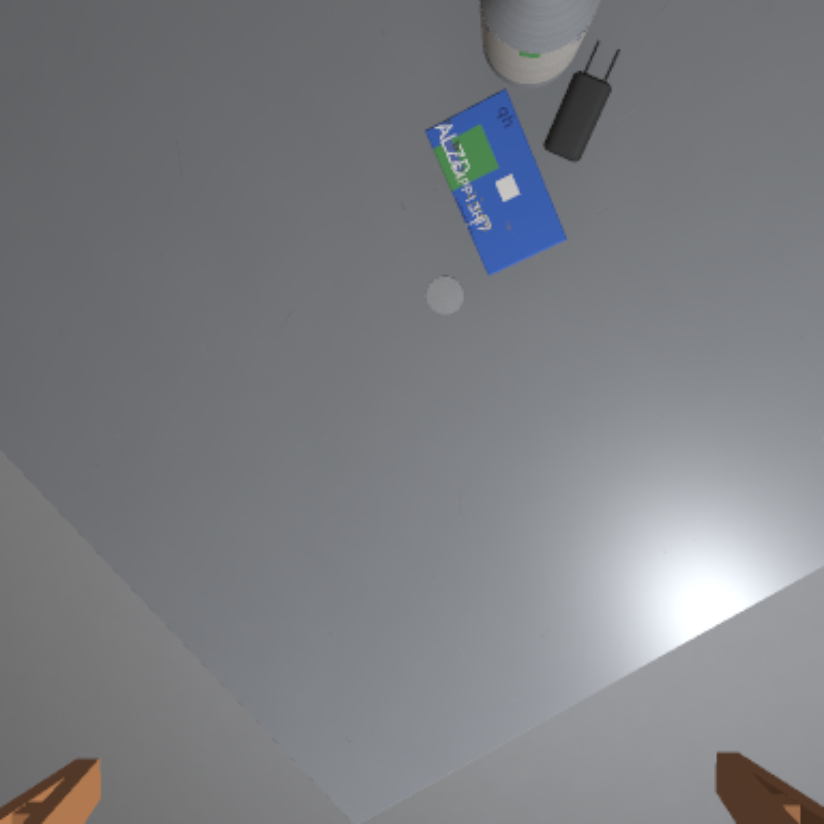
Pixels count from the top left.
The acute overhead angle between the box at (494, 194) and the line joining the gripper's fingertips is 64°.
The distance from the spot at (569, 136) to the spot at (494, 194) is 2 inches.
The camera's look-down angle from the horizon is 72°.
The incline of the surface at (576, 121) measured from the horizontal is 0°.
